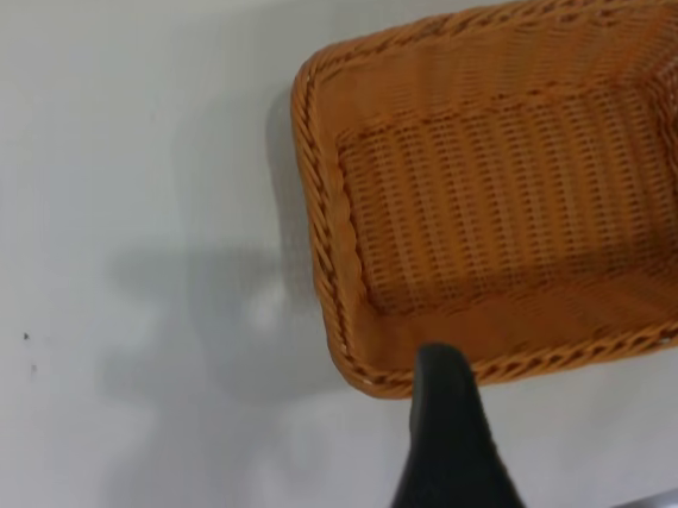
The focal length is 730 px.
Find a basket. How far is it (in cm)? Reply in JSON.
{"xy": [489, 162], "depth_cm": 50.1}
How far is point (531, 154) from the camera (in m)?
0.505
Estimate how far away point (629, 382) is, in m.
0.512
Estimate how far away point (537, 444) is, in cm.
50.2
